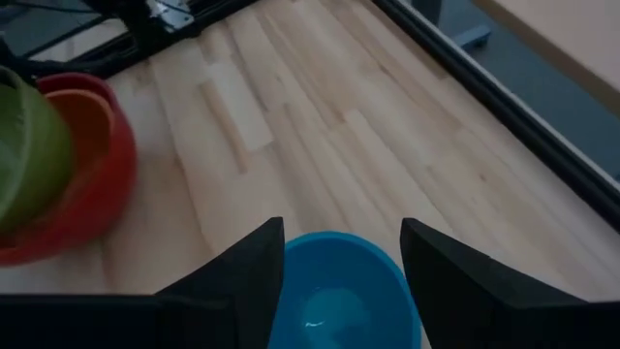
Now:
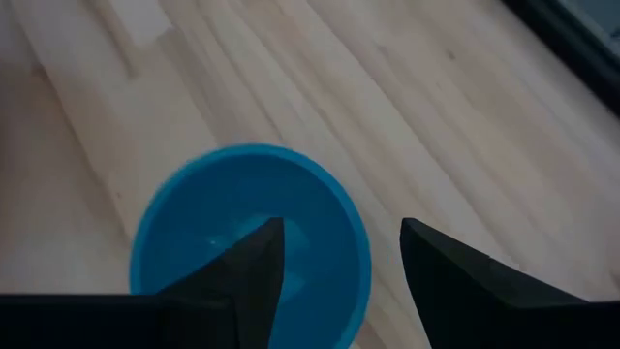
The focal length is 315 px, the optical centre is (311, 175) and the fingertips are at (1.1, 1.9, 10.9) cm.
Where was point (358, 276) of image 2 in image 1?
[410, 339]
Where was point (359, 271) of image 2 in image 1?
[412, 336]
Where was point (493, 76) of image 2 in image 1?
[517, 194]
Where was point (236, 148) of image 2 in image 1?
[316, 234]
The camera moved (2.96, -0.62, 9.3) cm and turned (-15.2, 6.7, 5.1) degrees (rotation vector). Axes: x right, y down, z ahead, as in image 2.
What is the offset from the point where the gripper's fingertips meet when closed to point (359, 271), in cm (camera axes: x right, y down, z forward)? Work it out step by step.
Match in image 1: (412, 336)
Lens distortion: small
Corrected for the turn = (412, 336) rotated by (15.2, -6.7, -5.1) degrees = (374, 231)
Parallax in y = 231 - 271 = -40 px
Pixels from centre = 231 - 175 = 56 px
Depth = (focal length * move down - pixels from centre * move ahead) / parallax = (315 * (-0.62) - 56 * 9.3) / (-40) = (-195.3 - 520.8) / (-40) = -716.1 / (-40) = 17.9 cm
Right of the camera = (x - centre x) * depth / focal length = (359 - 311) * 17.9 / 315 = 2.7 cm
Down from the camera = (y - centre y) * depth / focal length = (271 - 175) * 17.9 / 315 = 5.5 cm
From the fingertips = (right, down, depth) - fingertips = (2.7, 5.5, 17.9) - (1.1, 1.9, 10.9) = (1.6, 3.6, 7.0) cm
Between the fingers? no
